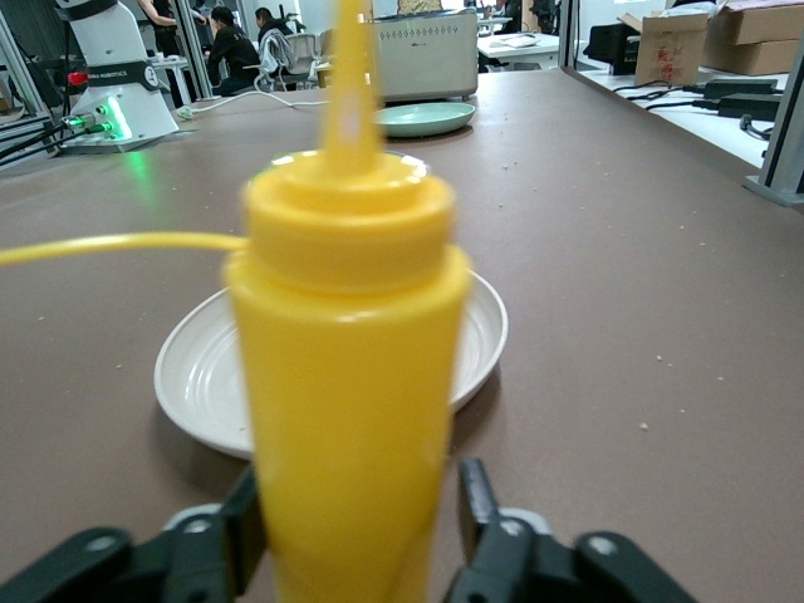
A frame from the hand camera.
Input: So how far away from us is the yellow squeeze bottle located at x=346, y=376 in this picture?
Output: Approx. 3 inches
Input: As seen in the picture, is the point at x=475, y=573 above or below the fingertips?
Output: Below
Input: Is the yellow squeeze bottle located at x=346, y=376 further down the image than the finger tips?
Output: No
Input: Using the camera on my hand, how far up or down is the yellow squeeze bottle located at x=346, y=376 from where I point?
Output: Up by 2 inches
